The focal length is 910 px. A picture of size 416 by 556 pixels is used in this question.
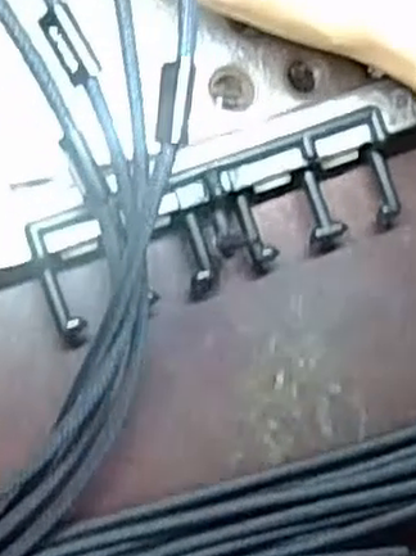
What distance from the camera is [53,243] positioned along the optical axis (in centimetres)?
24.8

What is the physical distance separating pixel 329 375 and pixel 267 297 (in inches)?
1.21

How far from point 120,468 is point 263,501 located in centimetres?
4.4

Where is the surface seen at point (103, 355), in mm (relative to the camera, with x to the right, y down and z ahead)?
(-27, 20, 232)

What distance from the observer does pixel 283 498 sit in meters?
0.272

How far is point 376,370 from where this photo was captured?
28.3cm

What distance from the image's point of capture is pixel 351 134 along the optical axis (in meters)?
0.264

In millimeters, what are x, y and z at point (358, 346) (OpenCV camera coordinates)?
(46, 21, 282)

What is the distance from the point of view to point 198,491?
0.270 m

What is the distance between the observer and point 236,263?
0.275m

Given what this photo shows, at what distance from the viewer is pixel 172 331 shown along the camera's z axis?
0.890 feet

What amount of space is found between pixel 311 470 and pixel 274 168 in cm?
9.1

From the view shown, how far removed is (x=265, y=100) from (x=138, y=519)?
131mm

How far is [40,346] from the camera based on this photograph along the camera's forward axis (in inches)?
10.36

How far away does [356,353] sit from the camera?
28.2 centimetres

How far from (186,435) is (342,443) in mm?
48

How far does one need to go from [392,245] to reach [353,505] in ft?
0.262

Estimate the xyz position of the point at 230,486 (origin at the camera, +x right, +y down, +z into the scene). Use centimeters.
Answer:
(0.7, 6.2, 27.2)
